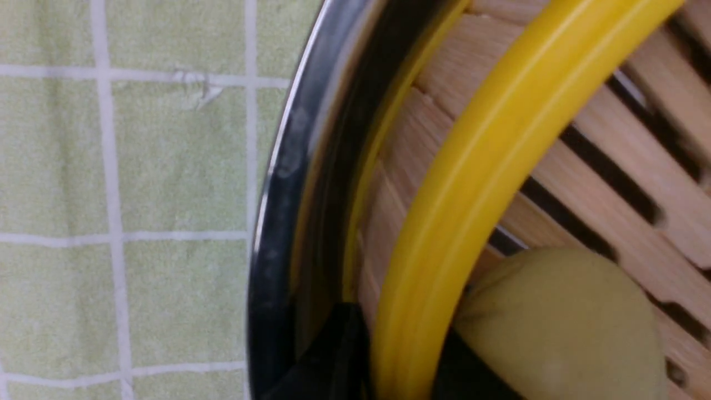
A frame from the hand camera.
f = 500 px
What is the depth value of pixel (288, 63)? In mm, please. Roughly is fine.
143
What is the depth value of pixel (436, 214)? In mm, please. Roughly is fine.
72
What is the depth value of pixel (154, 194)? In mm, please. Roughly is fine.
151
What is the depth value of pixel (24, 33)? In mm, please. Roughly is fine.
129
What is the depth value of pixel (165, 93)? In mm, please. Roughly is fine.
142
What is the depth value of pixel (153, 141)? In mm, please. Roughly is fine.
146
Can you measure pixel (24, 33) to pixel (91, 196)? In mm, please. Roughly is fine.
46
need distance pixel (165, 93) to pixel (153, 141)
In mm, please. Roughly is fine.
15
